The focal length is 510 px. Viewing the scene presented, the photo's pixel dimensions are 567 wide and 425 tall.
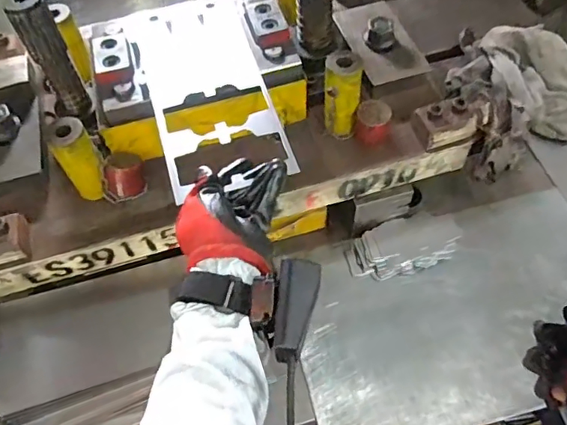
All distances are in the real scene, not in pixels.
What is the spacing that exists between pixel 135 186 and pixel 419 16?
65.3cm

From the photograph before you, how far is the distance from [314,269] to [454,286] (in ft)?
1.140

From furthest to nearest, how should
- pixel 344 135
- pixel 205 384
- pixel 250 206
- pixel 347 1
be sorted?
pixel 347 1, pixel 344 135, pixel 250 206, pixel 205 384

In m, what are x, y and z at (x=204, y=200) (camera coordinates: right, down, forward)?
(-0.065, -0.010, 0.421)

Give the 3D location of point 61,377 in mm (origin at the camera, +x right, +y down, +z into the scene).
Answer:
(-236, 175, 543)

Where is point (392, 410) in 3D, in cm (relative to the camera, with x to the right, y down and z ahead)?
(12.2, 22.1, 57.0)

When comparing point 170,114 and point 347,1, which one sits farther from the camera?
point 347,1

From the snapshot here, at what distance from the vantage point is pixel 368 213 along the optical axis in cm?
65.8

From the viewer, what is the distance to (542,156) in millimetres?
745

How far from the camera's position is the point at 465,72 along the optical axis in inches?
32.35

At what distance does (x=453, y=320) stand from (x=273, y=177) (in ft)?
1.057

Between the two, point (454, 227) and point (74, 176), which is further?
point (454, 227)

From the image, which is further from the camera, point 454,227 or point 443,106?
point 454,227

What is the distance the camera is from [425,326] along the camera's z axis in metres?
0.629

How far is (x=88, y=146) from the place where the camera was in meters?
0.534

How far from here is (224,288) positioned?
0.369 m

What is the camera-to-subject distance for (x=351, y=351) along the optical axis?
0.608 m

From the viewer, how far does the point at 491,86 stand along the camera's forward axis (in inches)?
31.47

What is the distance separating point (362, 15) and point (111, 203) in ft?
1.375

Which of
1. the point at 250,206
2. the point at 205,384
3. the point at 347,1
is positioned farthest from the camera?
the point at 347,1

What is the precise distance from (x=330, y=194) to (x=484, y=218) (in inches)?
9.65

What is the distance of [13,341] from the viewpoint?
52.6cm

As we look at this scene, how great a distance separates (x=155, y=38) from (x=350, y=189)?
29.2 cm
